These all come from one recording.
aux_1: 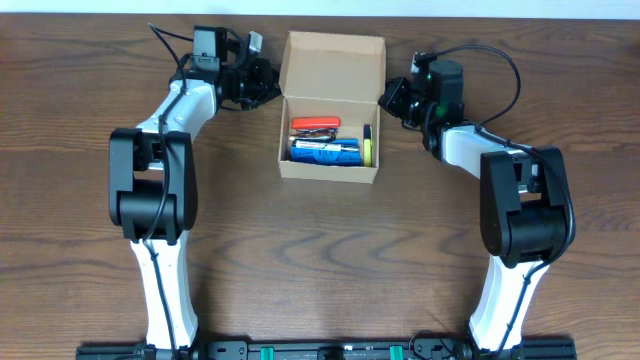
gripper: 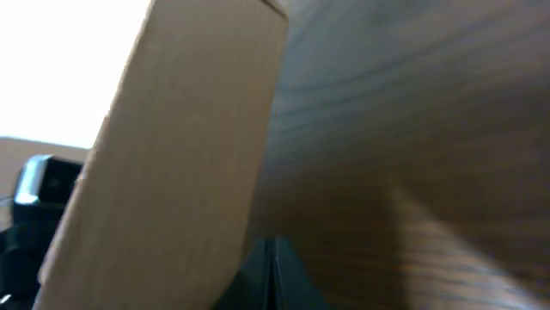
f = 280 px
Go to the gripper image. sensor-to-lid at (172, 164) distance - 7.5cm
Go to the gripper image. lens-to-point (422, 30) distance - 13.7cm
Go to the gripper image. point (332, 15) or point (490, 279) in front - Point (490, 279)
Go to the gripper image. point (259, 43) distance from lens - 9.9cm
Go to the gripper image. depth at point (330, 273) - 15.8cm
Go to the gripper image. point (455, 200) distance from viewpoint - 11.4cm
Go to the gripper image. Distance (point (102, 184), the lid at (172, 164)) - 1.7cm
